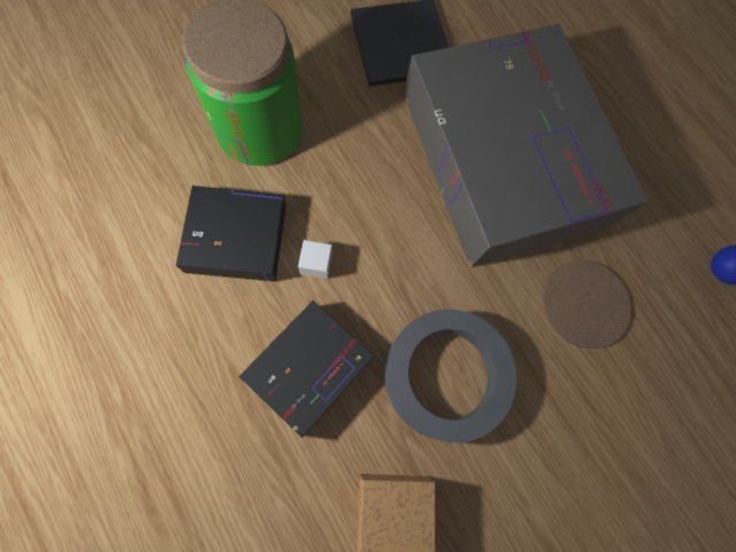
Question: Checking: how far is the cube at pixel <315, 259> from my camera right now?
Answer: 409mm

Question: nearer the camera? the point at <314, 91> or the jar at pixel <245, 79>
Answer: the jar at pixel <245, 79>

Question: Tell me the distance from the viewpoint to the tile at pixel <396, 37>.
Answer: 501mm

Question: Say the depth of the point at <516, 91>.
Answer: 433mm

